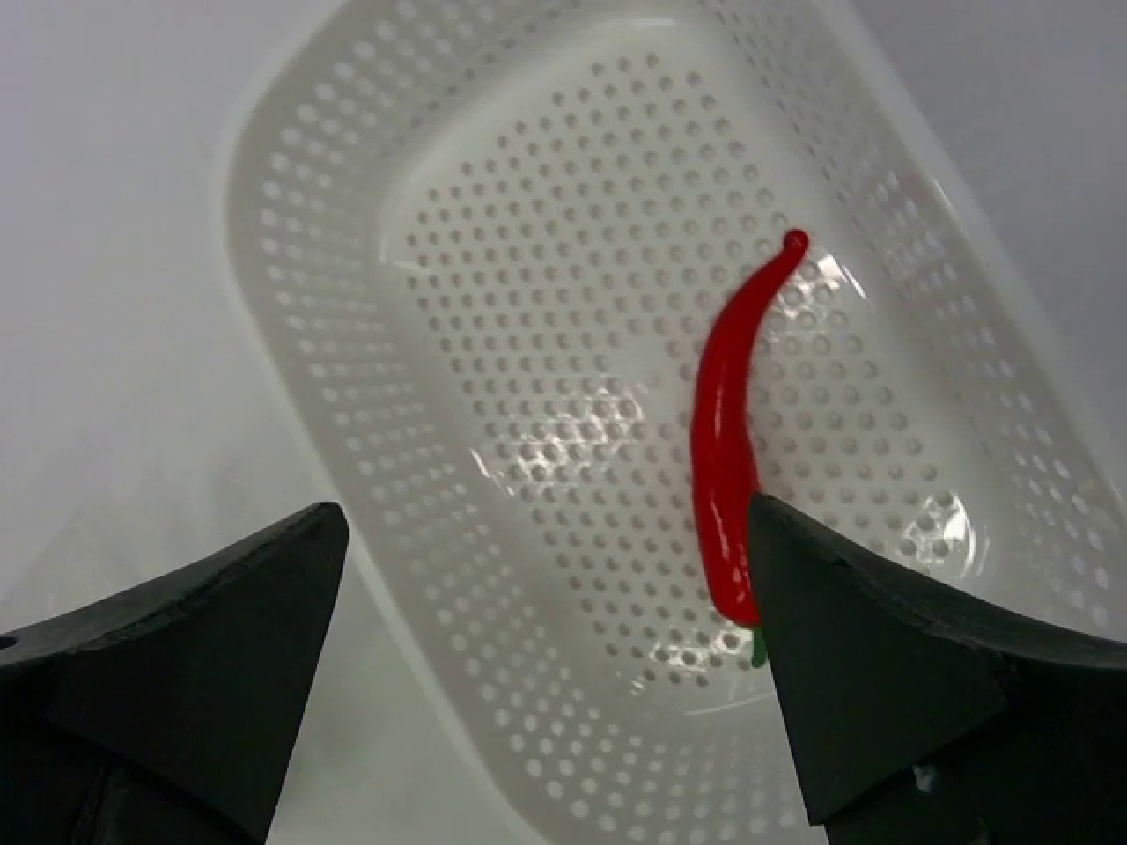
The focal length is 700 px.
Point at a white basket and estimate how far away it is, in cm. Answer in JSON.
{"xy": [502, 203], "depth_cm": 32.4}
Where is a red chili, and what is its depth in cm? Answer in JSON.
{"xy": [726, 476], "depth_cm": 27.8}
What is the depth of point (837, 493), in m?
0.288
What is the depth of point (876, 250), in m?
0.260
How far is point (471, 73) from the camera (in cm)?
30.6
